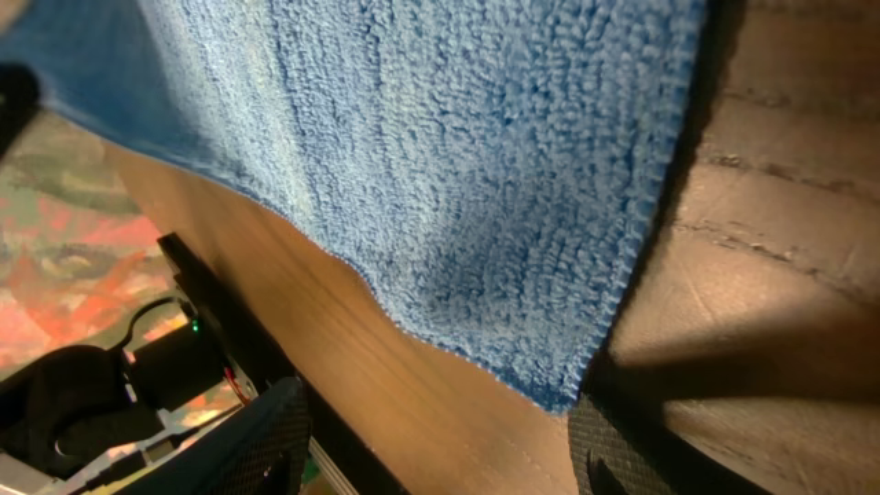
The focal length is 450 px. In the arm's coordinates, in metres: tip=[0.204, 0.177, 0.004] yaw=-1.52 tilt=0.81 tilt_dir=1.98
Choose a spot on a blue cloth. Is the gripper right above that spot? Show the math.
Blue cloth: pixel (447, 129)
Spot straight below the gripper: (492, 357)
Offset right in the picture ≈ -0.017 m
Offset up in the picture ≈ 0.050 m
Picture right, in the arm's axes = (cos(yaw), sin(yaw)) = (cos(-1.52), sin(-1.52)) = (0.051, -0.999)
Picture up, in the arm's axes = (-sin(yaw), cos(yaw)) = (0.999, 0.051)
Move = offset right · picture right + offset up · picture up = -0.017 · (0.051, -0.999) + 0.050 · (0.999, 0.051) = (0.049, 0.020) m
New position = tip + move = (0.204, 0.177) + (0.049, 0.020) = (0.253, 0.197) m
Distance to move = √(0.049² + 0.020²) = 0.053 m
Lined up (within 0.02 m)? 0.053 ≥ 0.02, so no
